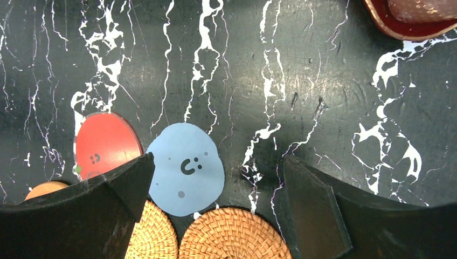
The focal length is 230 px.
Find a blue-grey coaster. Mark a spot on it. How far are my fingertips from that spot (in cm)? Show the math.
Where the fingertips would meet: pixel (216, 159), depth ≈ 14.9 cm
Blue-grey coaster: pixel (186, 187), depth ≈ 22.2 cm
Forward = object depth - fingertip depth = 22.2 - 14.9 = 7.3 cm
Right of the fingertips ≈ -3.3 cm
Down from the fingertips ≈ 3.5 cm
Straight-line distance = √(forward² + right² + down²) = √(7.3² + (-3.3)² + 3.5²) = 8.7 cm
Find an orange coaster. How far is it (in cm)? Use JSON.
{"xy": [49, 185], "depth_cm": 25.2}
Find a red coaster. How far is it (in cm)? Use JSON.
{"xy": [106, 142], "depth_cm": 23.8}
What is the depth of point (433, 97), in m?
0.17
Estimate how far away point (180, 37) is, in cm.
21.4
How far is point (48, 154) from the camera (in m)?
0.26
